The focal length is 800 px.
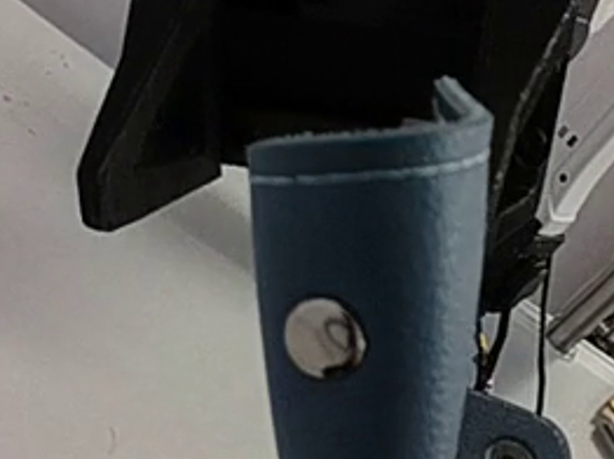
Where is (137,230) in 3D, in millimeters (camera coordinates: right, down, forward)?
(-114, 2, 531)

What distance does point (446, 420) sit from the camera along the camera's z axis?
0.07m

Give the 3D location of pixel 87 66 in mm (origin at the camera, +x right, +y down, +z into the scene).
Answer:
(-187, -134, 652)

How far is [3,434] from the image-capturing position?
336 millimetres

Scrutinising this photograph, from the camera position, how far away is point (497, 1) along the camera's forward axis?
18.1cm

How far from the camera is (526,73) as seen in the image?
0.553ft

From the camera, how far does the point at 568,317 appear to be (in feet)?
2.84

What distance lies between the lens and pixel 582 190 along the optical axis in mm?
541

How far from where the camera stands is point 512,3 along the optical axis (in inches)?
7.07

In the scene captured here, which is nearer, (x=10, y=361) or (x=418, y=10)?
(x=418, y=10)

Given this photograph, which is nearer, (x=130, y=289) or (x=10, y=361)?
(x=10, y=361)

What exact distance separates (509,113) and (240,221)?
49.1 cm

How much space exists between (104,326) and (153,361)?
0.111 ft

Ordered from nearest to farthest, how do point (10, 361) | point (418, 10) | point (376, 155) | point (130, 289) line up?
point (376, 155)
point (418, 10)
point (10, 361)
point (130, 289)

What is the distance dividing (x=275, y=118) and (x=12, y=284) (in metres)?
0.25

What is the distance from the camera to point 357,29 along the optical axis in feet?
0.66

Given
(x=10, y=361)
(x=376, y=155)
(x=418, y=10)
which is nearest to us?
(x=376, y=155)

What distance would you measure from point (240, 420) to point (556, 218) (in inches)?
10.27

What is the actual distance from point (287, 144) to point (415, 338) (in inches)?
0.73

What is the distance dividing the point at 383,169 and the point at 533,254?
51.9 cm

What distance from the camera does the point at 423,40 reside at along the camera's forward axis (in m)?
0.20

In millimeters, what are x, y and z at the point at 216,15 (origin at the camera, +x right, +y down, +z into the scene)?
(-24, -55, 203)
